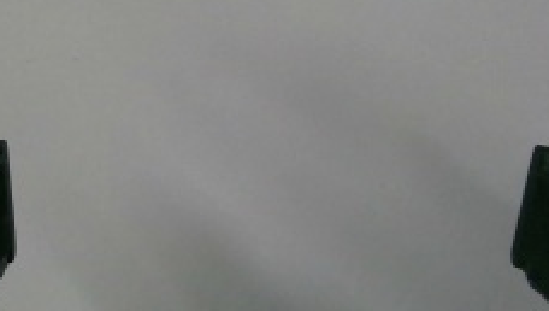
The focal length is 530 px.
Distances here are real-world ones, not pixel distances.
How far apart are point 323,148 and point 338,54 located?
0.039 meters

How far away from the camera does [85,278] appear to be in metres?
0.161

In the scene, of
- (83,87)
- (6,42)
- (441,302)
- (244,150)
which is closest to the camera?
(441,302)

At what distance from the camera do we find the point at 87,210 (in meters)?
0.172

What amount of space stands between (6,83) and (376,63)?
150 millimetres

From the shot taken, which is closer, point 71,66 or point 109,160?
point 109,160

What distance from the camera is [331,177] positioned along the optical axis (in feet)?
0.547

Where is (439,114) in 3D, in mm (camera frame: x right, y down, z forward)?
(51, -13, 172)

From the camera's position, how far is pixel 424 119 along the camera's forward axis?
0.172 metres

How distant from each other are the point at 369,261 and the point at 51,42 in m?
0.159

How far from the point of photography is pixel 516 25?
18.5 cm

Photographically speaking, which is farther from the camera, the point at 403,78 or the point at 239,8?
the point at 239,8

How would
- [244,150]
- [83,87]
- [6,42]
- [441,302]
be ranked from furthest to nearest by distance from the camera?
[6,42] > [83,87] > [244,150] > [441,302]

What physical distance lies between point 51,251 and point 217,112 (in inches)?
2.88

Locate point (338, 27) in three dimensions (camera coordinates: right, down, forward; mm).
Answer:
(23, -48, 197)

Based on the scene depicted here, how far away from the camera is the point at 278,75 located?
189mm

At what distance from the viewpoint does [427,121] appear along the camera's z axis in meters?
0.172

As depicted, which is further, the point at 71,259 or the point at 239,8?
the point at 239,8

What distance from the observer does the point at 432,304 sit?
145 millimetres

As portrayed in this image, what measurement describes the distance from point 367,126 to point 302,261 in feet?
0.162

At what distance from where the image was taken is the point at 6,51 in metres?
0.218

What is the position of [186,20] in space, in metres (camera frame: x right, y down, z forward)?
(-0.036, -0.056, 0.210)

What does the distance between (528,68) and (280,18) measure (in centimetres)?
8.7
